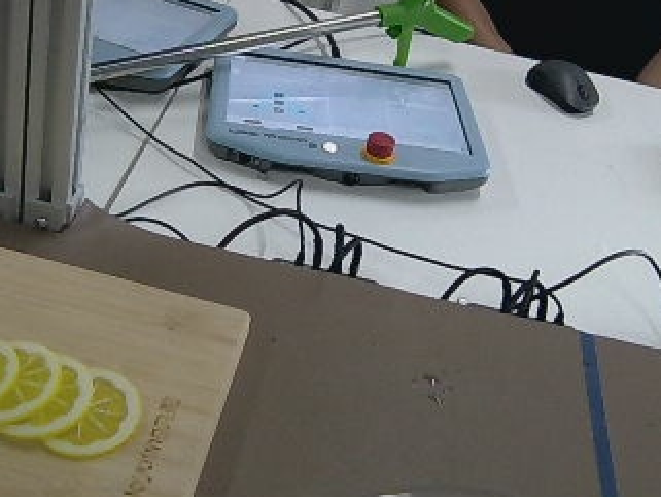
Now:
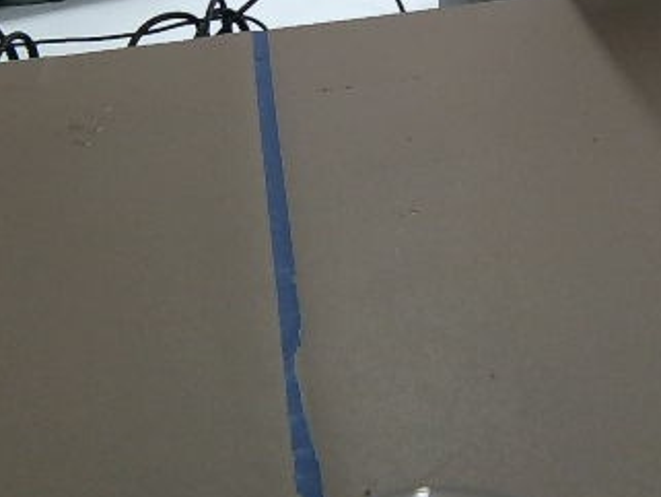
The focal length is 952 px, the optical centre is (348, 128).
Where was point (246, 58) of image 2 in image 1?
[576, 361]
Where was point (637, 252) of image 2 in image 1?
out of view
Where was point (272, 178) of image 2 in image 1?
out of view
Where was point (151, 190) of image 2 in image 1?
[501, 480]
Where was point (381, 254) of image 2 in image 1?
out of view
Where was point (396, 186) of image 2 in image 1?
out of view
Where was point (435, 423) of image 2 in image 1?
out of view
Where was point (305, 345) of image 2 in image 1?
out of view
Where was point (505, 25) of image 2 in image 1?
out of view
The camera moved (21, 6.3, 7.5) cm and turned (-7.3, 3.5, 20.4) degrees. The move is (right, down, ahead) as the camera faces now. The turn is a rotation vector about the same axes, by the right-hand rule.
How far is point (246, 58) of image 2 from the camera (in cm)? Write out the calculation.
Match in image 1: (576, 361)
Lens distortion: small
Without the rotation = (576, 361) rotated by (7.3, -3.5, -20.4) degrees = (557, 155)
Disparity in x = 557 - 246 = 311 px
Pixels from centre = 557 - 348 = 209 px
Depth = (focal length * move right - pixels from centre * move ahead) / disparity = (952 * 21 - 209 * 7.5) / 311 = (19992 - 1567.5) / 311 = 18424.5 / 311 = 59.2 cm
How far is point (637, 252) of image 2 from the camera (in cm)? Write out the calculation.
Match in image 1: out of view, so can't triangulate
Depth ~ 44.3 cm
